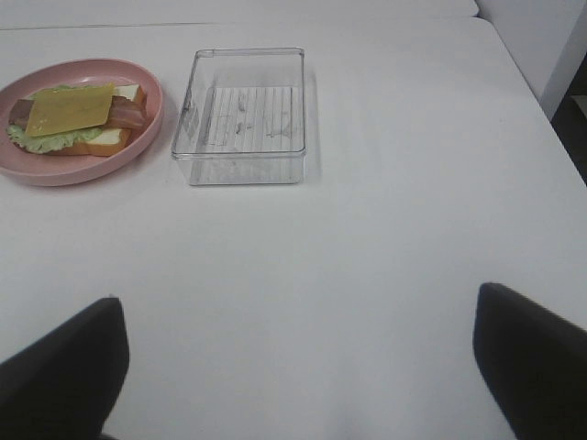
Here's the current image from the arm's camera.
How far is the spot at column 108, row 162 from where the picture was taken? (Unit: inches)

Estimated at 18.4 inches.

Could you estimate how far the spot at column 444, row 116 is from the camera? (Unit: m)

That's 0.538 meters.

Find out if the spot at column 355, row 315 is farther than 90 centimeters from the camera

No

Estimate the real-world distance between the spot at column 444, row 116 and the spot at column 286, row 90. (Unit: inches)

About 7.6 inches.

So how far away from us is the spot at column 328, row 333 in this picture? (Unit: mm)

Approximately 368 millimeters.

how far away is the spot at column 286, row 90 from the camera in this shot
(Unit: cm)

58.0 centimeters, roughly.

